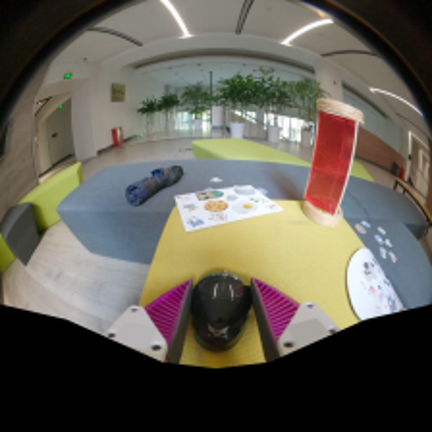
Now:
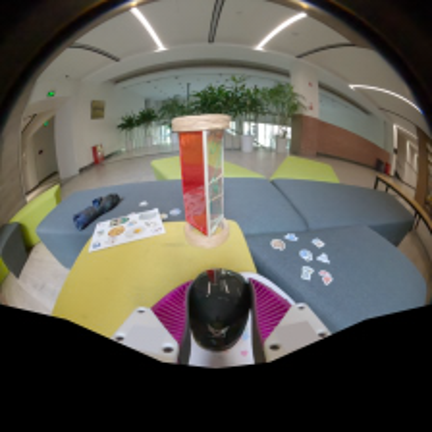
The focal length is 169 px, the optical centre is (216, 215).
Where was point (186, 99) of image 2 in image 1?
[209, 86]
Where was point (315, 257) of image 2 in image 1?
[383, 241]
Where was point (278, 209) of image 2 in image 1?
[345, 199]
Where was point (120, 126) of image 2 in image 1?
[140, 110]
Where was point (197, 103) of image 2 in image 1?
[225, 89]
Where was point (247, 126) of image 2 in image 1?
[273, 117]
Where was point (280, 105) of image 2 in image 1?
[307, 99]
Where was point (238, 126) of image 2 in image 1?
[261, 116]
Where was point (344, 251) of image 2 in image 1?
[395, 239]
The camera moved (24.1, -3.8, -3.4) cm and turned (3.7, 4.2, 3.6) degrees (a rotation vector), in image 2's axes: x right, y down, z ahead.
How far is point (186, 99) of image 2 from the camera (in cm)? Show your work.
In image 1: (209, 86)
Lens distortion: too large to triangulate
Estimated depth: about 539.9 cm
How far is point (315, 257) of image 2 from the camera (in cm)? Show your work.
In image 1: (383, 241)
Lens distortion: too large to triangulate
Estimated depth: about 36.2 cm
